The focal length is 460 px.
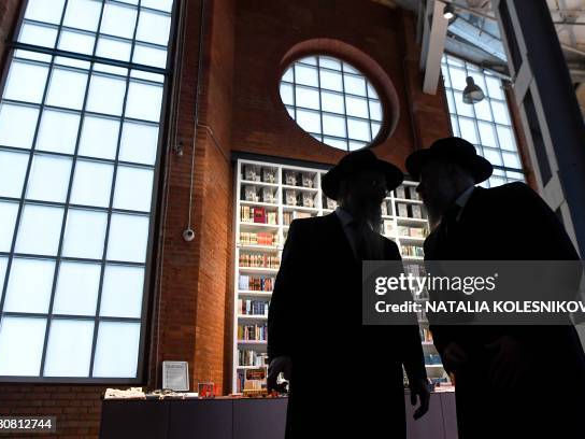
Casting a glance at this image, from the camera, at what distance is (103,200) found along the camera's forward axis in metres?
5.55

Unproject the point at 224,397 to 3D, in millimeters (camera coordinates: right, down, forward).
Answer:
(-522, 1362, 3543)

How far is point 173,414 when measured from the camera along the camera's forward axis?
3.29 m

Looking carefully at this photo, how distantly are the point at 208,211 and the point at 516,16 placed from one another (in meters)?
4.03

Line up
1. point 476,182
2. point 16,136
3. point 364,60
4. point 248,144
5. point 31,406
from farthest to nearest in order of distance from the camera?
point 364,60
point 248,144
point 16,136
point 31,406
point 476,182

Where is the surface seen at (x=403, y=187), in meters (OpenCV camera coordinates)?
(1.83, -0.52, 7.52)

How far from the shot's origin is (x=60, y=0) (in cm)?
642

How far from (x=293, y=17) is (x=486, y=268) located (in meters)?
7.90

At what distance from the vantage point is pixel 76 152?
18.5 feet

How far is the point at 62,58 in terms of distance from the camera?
6.04 metres

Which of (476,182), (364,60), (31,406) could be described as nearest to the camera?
(476,182)

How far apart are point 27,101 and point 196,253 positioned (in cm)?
279

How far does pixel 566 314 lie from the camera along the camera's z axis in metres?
1.32

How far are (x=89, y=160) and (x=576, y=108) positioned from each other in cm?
512

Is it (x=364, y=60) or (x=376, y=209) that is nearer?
(x=376, y=209)

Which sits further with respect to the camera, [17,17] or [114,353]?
[17,17]

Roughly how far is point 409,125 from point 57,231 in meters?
5.94

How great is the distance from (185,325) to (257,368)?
1.16 meters

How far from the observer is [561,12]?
26.4 ft

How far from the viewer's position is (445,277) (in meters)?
1.56

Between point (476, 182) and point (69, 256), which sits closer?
point (476, 182)

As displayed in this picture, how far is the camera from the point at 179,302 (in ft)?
17.0

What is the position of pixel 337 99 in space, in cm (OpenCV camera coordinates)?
(80, -214, 821)
